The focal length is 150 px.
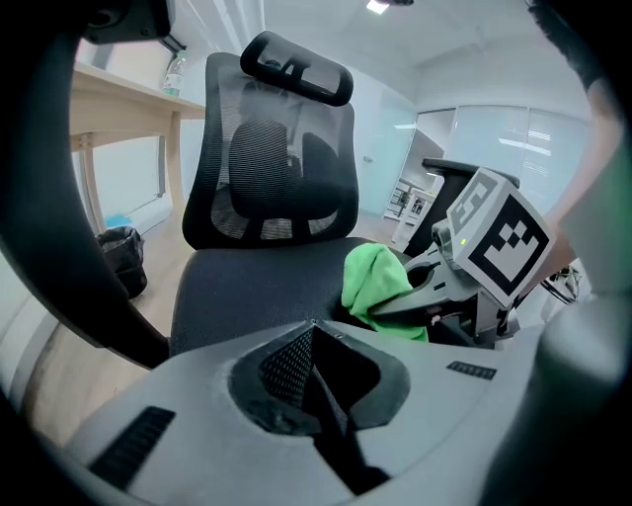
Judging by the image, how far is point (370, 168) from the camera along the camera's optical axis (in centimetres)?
240.1

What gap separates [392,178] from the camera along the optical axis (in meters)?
2.56

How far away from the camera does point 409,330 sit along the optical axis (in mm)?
136

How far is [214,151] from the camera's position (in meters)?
0.22

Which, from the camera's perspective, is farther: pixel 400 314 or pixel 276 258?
pixel 276 258

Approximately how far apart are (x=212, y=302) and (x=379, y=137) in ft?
10.16

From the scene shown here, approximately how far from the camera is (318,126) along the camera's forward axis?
1.193 feet

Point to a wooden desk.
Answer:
(118,100)

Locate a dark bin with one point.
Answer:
(120,253)

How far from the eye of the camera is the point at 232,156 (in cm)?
24.8

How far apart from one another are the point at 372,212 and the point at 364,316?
3.09 meters

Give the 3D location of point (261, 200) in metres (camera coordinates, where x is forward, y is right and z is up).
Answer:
(0.318, -0.120, 0.115)

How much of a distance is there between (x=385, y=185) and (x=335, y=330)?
10.410ft

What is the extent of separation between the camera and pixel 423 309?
0.11m

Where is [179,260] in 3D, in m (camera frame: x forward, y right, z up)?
(0.758, -0.859, -0.062)

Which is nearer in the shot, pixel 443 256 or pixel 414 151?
pixel 443 256

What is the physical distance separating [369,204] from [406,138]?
149.0 cm

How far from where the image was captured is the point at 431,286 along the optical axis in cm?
11.7

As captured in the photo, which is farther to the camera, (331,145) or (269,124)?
(331,145)
